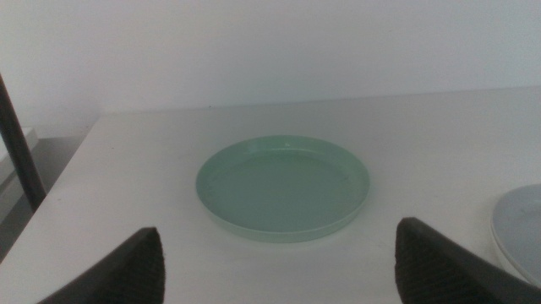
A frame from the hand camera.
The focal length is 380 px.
From the fingertips, how far forward (along the gripper axis) is the grey bowl located at <520, 232>? Round it.
=> approx. 19 cm
In which direction and by how much should the end effector translate sideways to align with the grey bowl located at <520, 232>? Round it.
=> right 22 cm
I need the approach-axis distance from the fingertips to the mint green bowl located at <283, 187>. Round it.
=> approx. 28 cm
